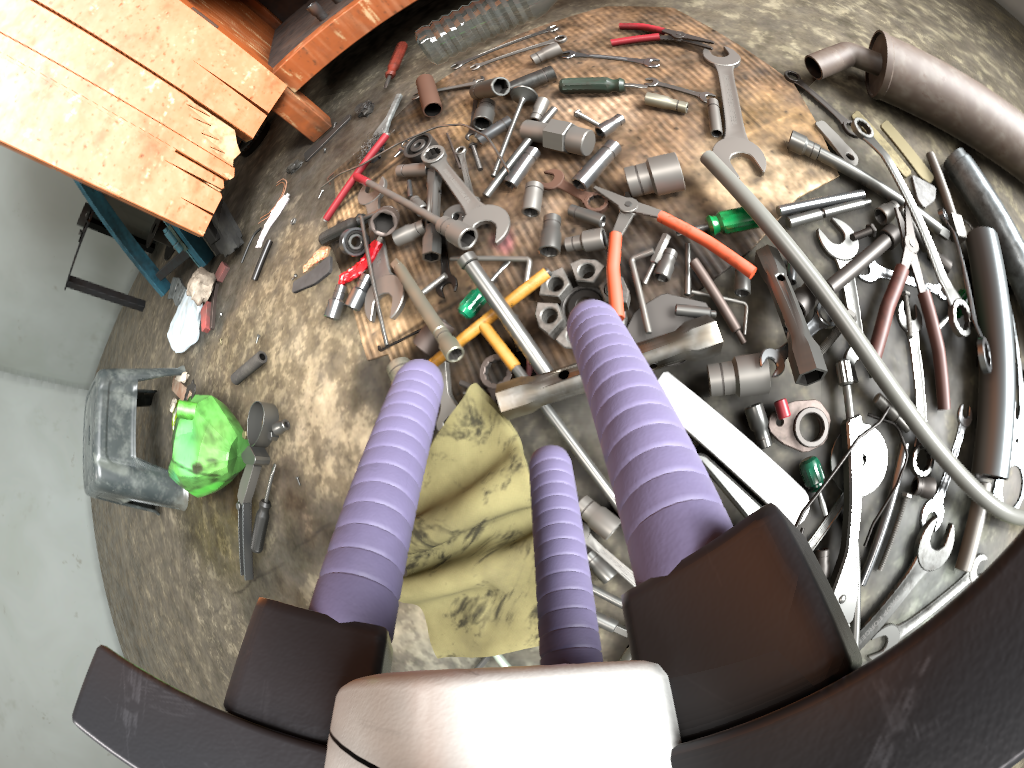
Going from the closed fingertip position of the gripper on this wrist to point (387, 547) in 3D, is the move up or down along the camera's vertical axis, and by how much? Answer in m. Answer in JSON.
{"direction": "down", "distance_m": 0.032}

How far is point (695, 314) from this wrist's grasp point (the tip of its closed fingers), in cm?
20.9

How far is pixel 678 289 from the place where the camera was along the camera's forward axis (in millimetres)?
301

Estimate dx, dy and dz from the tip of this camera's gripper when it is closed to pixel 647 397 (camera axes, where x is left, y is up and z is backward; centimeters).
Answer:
(-2.3, -0.2, 6.9)

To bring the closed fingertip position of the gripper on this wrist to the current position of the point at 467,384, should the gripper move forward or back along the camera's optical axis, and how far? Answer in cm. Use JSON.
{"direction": "forward", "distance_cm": 21.1}

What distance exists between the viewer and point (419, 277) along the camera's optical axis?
40.1 cm

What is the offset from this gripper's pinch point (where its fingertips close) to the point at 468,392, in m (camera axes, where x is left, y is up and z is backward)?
(0.039, -0.007, -0.184)

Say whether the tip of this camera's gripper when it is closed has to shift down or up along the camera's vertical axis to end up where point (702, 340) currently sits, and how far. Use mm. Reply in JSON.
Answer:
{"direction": "up", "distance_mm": 32}

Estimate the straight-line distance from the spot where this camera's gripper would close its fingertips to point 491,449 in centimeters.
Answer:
19.3

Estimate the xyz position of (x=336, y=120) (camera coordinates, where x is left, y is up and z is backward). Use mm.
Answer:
(323, 486, -561)

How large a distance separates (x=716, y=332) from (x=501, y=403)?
0.170 meters

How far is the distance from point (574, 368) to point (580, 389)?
0.016 meters

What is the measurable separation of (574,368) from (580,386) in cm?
1.4

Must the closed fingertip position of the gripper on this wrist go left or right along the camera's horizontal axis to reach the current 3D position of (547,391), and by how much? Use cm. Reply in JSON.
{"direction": "right", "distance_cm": 2.3}

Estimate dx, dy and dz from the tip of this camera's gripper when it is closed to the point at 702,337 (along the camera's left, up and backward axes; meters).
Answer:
(-0.136, 0.034, -0.122)

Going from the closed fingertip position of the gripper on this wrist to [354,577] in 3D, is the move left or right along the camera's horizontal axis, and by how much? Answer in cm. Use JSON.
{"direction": "left", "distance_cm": 3.1}

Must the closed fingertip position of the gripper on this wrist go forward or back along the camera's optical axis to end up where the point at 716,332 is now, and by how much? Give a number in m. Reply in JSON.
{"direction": "forward", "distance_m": 0.120}

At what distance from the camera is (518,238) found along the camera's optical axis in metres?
0.365

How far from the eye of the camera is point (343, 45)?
0.426m

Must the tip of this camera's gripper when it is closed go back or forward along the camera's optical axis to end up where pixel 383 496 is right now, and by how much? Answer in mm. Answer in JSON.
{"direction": "back", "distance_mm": 62}
